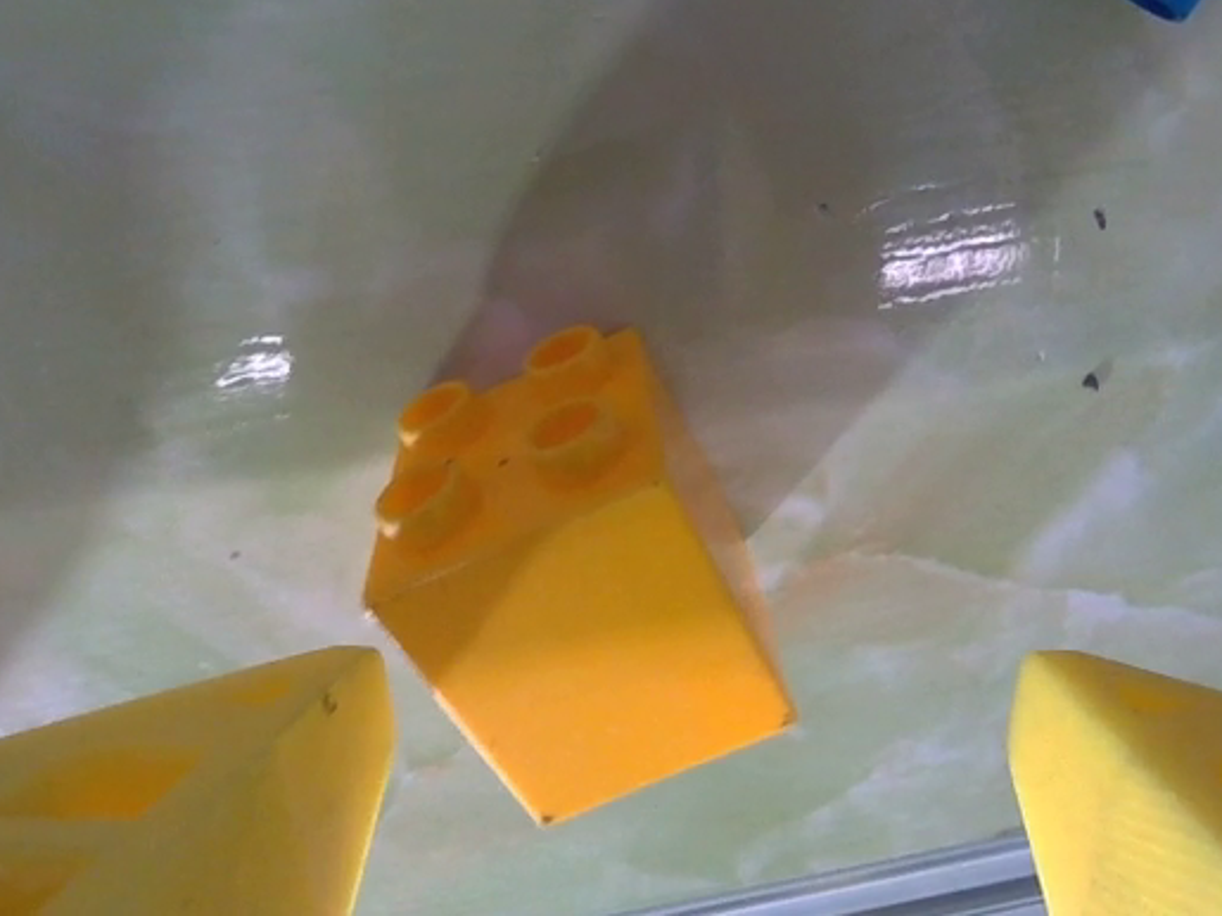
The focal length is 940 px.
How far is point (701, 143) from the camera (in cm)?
10.4
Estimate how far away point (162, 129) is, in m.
0.10
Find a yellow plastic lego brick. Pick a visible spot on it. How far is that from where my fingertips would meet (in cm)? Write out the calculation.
Where the fingertips would meet: at (698, 637), depth ≈ 9.5 cm
Yellow plastic lego brick: at (558, 573), depth ≈ 8.8 cm
Forward = object depth − fingertip depth = 8.8 − 9.5 = -0.7 cm
Right of the fingertips ≈ -1.3 cm
Down from the fingertips ≈ -0.8 cm
Total distance = √(forward² + right² + down²) = √((-0.7)² + (-1.3)² + (-0.8)²) = 1.7 cm
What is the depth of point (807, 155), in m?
0.11
